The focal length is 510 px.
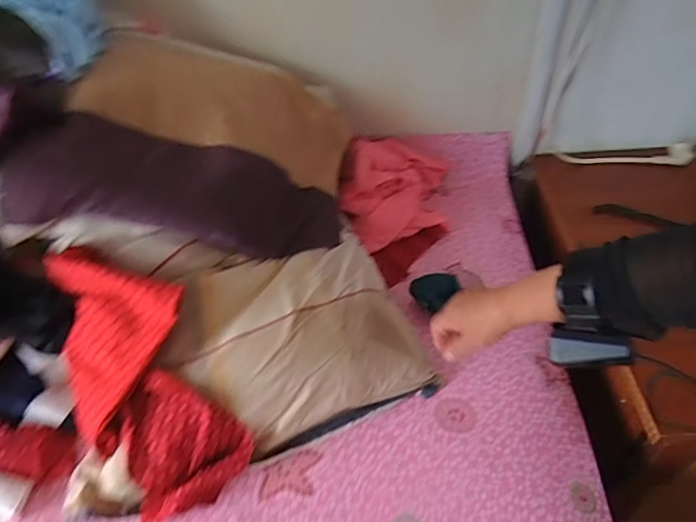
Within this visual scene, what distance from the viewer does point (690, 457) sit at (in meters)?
0.618

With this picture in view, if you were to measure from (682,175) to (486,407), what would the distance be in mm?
596

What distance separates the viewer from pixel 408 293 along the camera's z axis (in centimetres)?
75.2

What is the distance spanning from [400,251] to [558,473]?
384 mm

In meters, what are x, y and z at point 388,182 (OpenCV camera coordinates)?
(0.069, -0.129, 0.844)

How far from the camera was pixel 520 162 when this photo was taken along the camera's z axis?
37.20 inches

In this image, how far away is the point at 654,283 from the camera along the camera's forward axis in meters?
0.404

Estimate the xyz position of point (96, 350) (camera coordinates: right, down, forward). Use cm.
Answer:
(-28.5, 10.2, 59.7)

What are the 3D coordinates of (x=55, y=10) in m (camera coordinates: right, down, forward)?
(-0.354, -0.304, 0.642)

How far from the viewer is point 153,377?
0.572 meters

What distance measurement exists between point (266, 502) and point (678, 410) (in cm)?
48.2

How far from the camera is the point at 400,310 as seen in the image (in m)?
0.723

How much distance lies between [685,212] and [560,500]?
62.9 cm

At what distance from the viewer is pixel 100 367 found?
23.12 inches

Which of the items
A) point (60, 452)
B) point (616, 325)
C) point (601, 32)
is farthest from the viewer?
point (601, 32)

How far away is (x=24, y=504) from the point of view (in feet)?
1.935

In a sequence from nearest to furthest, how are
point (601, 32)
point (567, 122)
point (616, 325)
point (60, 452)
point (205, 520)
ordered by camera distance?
point (616, 325) < point (205, 520) < point (60, 452) < point (601, 32) < point (567, 122)

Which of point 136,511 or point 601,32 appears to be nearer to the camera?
point 136,511

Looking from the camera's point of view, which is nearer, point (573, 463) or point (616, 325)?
point (616, 325)

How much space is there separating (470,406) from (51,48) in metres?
0.673

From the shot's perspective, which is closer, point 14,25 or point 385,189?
point 14,25

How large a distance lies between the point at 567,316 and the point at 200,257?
1.406ft

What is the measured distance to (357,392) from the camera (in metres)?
0.614
